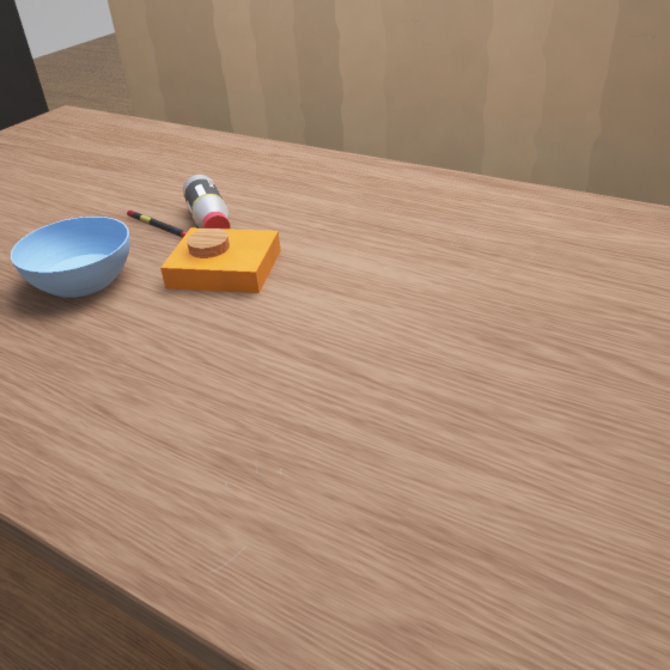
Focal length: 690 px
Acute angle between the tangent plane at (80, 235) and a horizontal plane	67°
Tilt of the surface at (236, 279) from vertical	0°
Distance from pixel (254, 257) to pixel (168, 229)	16.8 cm
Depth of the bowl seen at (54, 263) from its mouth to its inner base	3.9 cm
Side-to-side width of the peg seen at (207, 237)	4.4 cm
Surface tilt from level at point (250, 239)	0°
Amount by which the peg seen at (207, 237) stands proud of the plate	1.2 cm
